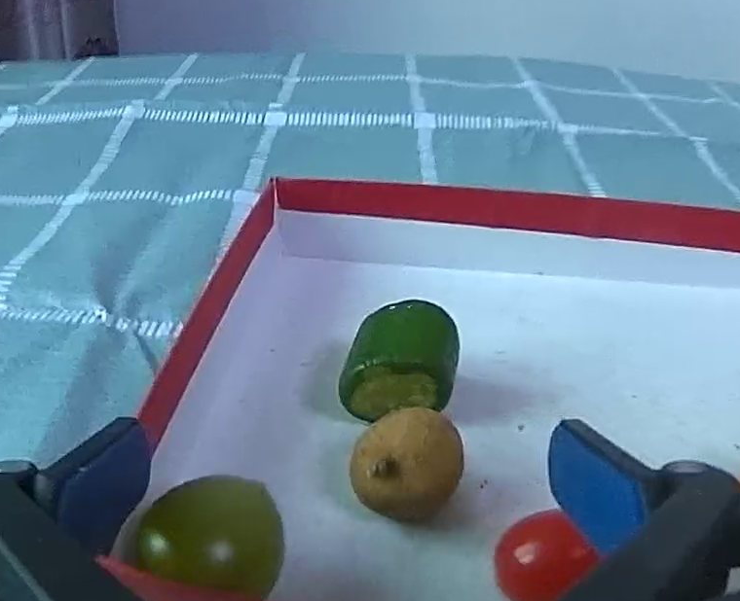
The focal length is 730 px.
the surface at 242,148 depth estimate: 15.6 in
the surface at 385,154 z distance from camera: 15.7 in
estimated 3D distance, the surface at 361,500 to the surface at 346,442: 1.3 in
